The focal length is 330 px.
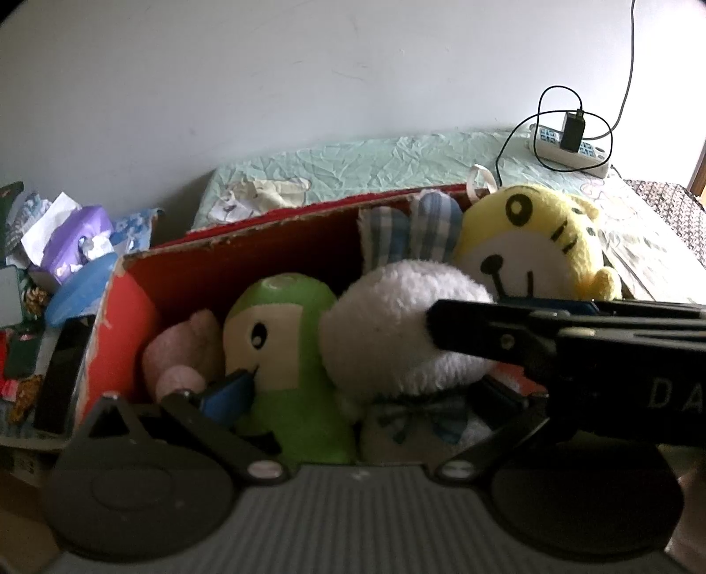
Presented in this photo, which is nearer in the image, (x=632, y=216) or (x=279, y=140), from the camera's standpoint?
(x=632, y=216)

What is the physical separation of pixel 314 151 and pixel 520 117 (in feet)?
1.433

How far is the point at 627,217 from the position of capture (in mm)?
393

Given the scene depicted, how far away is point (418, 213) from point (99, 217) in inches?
20.28

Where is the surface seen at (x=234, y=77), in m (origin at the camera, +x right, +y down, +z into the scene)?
(-0.211, -0.349, 0.418)

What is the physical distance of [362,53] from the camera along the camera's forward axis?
17.15 inches

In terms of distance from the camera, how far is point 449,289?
0.394 feet

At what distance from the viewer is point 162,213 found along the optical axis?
502 millimetres

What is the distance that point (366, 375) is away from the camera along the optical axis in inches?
4.74

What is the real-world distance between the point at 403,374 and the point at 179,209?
2.045 ft

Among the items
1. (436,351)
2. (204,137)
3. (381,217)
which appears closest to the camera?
(436,351)

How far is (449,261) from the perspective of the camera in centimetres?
17.0

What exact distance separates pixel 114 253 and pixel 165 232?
0.808 feet

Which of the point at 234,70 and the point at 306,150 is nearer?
the point at 234,70

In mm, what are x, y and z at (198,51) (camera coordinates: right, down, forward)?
(-263, -382, 366)

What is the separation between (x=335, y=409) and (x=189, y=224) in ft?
2.008

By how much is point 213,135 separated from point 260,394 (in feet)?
1.717

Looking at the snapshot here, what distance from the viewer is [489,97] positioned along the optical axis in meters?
0.526

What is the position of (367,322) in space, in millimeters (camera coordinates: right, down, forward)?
(1, 11, 119)

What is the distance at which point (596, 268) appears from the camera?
0.128 meters

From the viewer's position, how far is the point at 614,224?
381 mm

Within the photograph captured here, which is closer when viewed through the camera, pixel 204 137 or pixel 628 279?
pixel 628 279

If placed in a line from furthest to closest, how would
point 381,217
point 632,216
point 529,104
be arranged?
point 529,104
point 632,216
point 381,217
